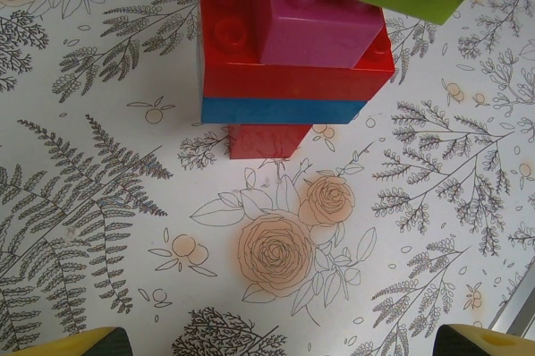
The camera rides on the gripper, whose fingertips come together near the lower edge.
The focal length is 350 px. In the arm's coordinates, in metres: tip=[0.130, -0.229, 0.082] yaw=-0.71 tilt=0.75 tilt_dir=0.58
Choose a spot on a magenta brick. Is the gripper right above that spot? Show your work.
Magenta brick: at (317, 33)
Spot straight below the gripper: (242, 329)
Gap right in the image ≈ 0.005 m
Gap up in the image ≈ 0.081 m
Image right, in the arm's axes = (cos(yaw), sin(yaw)) = (cos(-0.71), sin(-0.71)) = (0.758, -0.652)
Image up, in the arm's axes = (-sin(yaw), cos(yaw)) = (0.652, 0.758)
Move = gap right * image right + gap up * image up = 0.005 * (0.758, -0.652) + 0.081 * (0.652, 0.758) = (0.057, 0.058) m
Goal = tip + move = (0.130, -0.229) + (0.057, 0.058) = (0.187, -0.171) m
Distance to move = sqrt(0.057^2 + 0.058^2) = 0.081 m
Lined up (within 0.02 m)? 0.081 >= 0.02, so no
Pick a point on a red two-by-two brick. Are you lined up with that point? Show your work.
Red two-by-two brick: at (234, 73)
Spot straight below the gripper: (242, 329)
Gap right in the image ≈ -0.015 m
Gap up in the image ≈ 0.078 m
Image right, in the arm's axes = (cos(yaw), sin(yaw)) = (cos(-0.71), sin(-0.71)) = (0.758, -0.652)
Image up, in the arm's axes = (-sin(yaw), cos(yaw)) = (0.652, 0.758)
Move = gap right * image right + gap up * image up = -0.015 * (0.758, -0.652) + 0.078 * (0.652, 0.758) = (0.039, 0.069) m
Goal = tip + move = (0.130, -0.229) + (0.039, 0.069) = (0.169, -0.160) m
Distance to move = sqrt(0.039^2 + 0.069^2) = 0.079 m
Lined up (within 0.02 m)? 0.079 >= 0.02, so no
